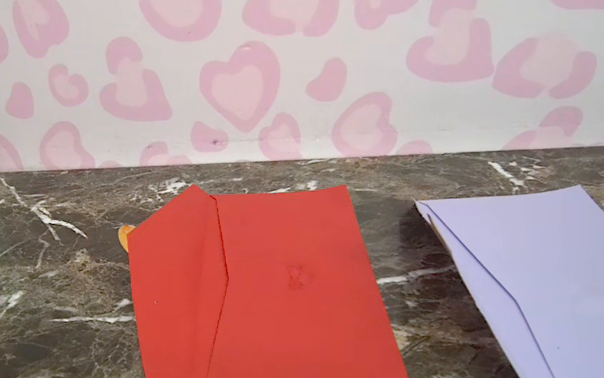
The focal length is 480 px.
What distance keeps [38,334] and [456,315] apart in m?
0.25

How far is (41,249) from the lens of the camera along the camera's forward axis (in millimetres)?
327

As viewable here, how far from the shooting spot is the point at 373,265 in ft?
1.09

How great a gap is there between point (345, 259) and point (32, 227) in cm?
24.5

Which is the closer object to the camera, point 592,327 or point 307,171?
point 592,327

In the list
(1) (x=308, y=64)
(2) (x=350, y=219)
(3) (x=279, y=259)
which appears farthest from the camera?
(1) (x=308, y=64)

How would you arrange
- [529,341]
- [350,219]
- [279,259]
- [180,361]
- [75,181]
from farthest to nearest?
[75,181], [350,219], [279,259], [529,341], [180,361]

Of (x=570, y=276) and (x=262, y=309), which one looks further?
(x=570, y=276)

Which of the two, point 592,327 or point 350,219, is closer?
point 592,327

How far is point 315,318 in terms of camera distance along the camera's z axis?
0.28m

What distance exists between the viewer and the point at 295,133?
49.4 cm

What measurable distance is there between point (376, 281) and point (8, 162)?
0.40 m

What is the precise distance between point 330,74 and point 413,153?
0.10 meters

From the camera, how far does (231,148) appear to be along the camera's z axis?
49.3 cm

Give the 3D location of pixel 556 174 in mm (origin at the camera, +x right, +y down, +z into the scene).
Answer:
(187, -5, 446)

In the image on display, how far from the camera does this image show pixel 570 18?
1.564 ft

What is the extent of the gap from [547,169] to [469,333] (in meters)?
0.21

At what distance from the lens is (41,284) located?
0.964 ft

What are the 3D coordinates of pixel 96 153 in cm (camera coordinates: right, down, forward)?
(-21.5, -3.7, 47.9)

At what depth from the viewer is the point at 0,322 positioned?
0.26m

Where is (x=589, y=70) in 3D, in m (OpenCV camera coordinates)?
(0.224, -0.085, 0.496)

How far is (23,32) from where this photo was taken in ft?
1.38

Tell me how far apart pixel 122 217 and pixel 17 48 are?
0.20 metres
